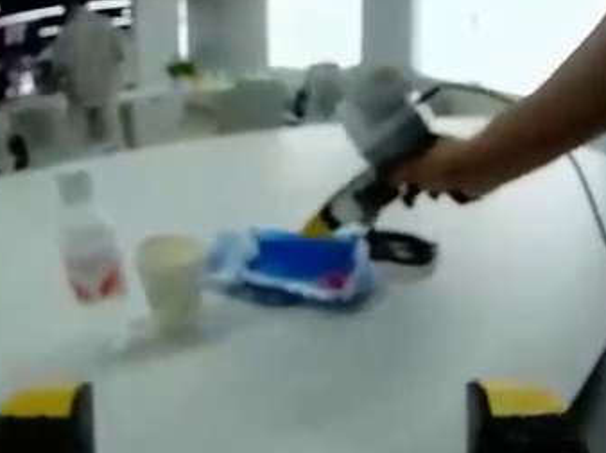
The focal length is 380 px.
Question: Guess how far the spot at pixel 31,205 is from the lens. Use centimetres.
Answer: 65.1 cm from the camera.

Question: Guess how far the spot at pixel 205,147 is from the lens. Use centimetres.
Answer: 106.4 cm from the camera.

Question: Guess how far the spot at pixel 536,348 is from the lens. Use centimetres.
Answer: 33.1 cm from the camera.

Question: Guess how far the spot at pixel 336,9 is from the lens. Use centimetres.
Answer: 348.8 cm from the camera.

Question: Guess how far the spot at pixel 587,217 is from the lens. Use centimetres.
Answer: 67.3 cm from the camera.

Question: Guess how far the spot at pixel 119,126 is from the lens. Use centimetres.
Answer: 262.0 cm from the camera.

